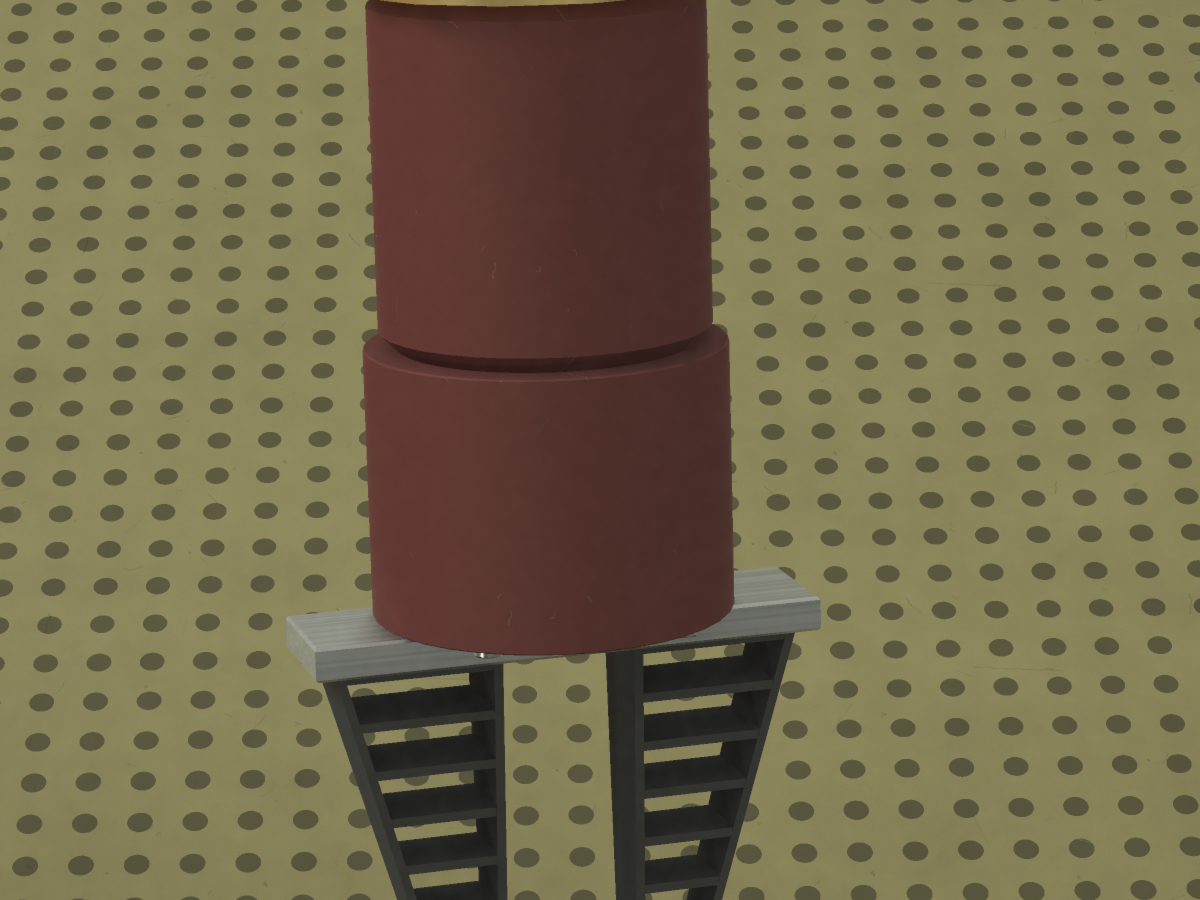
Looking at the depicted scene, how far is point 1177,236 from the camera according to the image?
259.1 centimetres

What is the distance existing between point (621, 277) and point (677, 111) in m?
0.03

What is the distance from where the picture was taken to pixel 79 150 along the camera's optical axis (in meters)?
2.65

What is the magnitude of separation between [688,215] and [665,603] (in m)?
0.06

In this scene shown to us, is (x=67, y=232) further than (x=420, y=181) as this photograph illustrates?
Yes

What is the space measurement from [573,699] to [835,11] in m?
0.64

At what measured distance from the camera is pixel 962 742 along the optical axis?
7.503ft

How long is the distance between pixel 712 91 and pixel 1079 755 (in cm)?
60.3

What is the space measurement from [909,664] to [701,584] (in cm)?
164.3

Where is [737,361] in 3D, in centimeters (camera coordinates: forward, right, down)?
(250.9, 8.2, -5.3)

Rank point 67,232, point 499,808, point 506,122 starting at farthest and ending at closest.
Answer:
point 67,232
point 499,808
point 506,122

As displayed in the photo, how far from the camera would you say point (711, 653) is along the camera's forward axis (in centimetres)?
233.5

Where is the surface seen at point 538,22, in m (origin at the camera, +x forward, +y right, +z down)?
(0.665, -0.010, -0.068)

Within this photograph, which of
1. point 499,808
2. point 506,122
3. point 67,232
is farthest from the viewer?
point 67,232

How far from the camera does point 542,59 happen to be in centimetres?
66.7

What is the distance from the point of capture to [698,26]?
68.4cm

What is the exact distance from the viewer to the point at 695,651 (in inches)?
91.99

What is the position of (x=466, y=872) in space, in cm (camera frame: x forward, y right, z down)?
(222.0, -7.1, 22.4)

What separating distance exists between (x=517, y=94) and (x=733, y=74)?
204.9 centimetres

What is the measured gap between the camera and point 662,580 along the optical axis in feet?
2.26

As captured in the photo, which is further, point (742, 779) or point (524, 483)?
point (742, 779)

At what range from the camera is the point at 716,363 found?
0.69 metres
